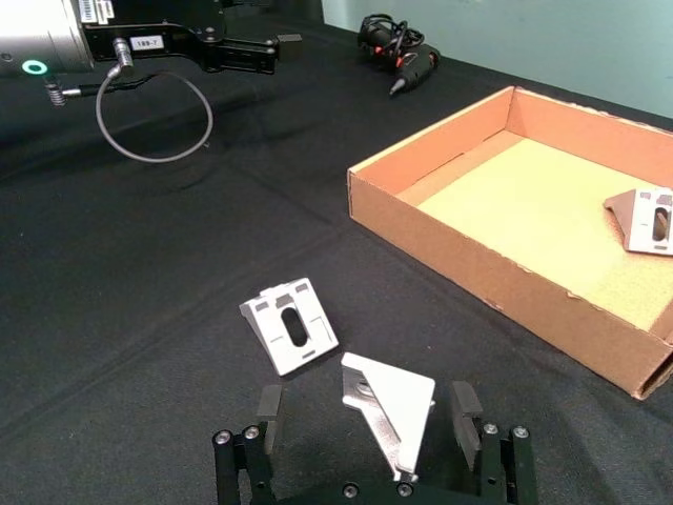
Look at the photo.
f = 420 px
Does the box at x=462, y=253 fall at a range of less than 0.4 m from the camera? Yes.
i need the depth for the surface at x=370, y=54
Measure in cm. 54.0 cm.
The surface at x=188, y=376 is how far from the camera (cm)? 21.3 cm.
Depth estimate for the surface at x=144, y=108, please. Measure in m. 0.455 m.
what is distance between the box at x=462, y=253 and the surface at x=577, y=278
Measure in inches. 3.1 in.
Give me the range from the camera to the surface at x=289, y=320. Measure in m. 0.215 m.
